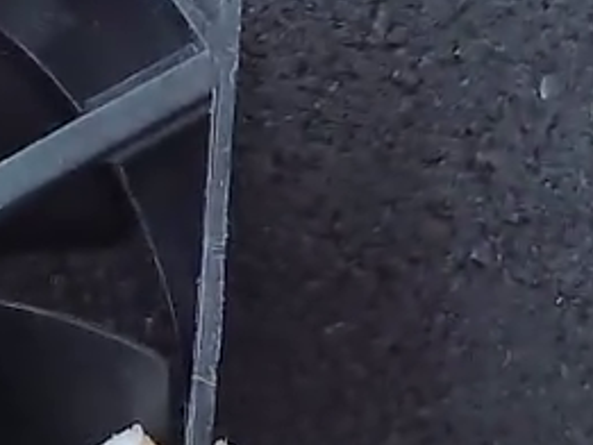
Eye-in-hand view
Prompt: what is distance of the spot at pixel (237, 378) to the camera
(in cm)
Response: 12.5 cm.

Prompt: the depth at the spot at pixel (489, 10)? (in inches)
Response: 5.2 in.

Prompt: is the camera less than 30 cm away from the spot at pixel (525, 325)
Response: Yep.

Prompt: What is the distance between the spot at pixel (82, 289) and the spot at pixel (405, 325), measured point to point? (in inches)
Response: 1.3 in.

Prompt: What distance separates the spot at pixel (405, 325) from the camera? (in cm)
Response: 12.7 cm.

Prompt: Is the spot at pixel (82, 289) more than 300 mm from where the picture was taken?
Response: Nope.

